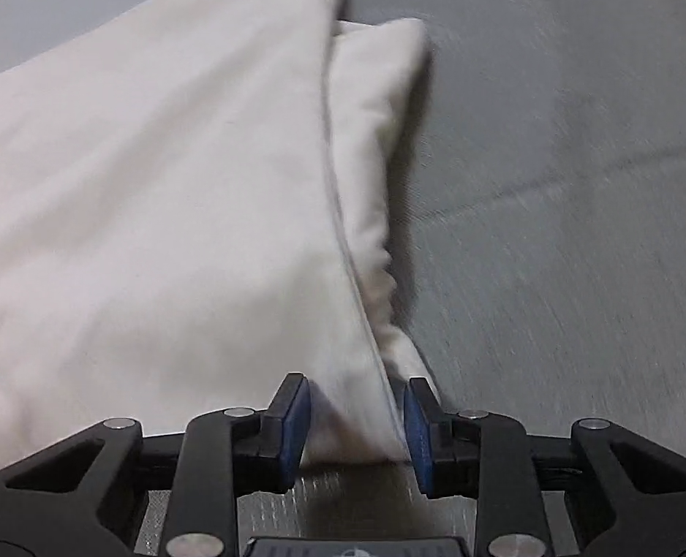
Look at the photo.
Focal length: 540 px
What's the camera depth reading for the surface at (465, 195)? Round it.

21 centimetres

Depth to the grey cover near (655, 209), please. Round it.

19 centimetres

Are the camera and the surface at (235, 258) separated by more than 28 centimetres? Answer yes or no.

no

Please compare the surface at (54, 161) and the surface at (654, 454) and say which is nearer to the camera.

the surface at (654, 454)

